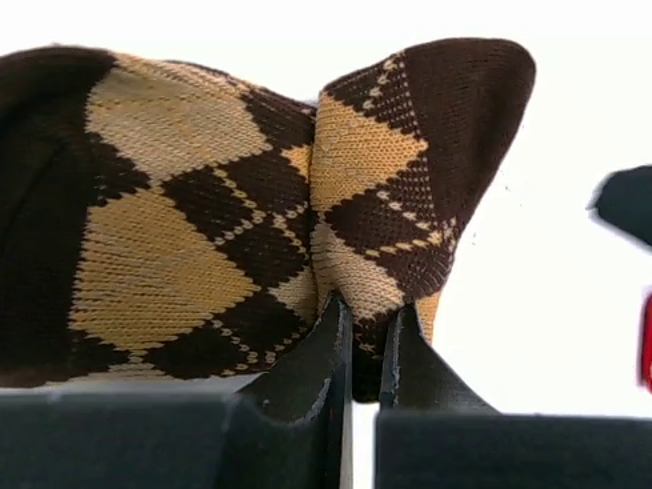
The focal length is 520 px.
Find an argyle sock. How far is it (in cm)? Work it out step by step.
Position in the image: (415, 129)
Edges: (311, 170), (462, 232)
Span in the image = sqrt((462 - 311)^2 + (232 - 170)^2) = 163 px
True span: about 4.8 cm
Depth = focal length * true span / span in the image = 520 * 4.8 / 163 = 15.3 cm
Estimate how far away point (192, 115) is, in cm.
13.1
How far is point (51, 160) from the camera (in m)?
0.112
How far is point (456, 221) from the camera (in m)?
0.152
